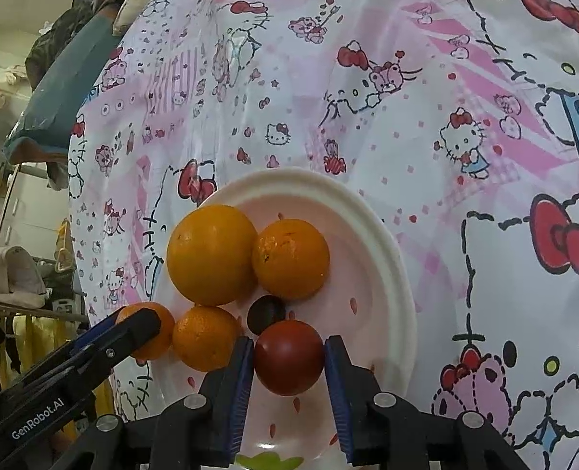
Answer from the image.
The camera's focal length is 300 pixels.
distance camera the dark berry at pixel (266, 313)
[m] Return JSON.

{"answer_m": 0.166}

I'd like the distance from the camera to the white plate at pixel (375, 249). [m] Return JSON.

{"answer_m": 0.131}

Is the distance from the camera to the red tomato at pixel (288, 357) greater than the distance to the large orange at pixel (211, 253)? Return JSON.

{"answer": false}

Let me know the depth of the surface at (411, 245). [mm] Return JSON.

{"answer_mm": 132}

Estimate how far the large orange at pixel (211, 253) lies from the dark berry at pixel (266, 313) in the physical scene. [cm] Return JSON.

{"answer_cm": 4.6}

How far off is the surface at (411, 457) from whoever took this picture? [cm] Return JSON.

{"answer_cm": 4.8}

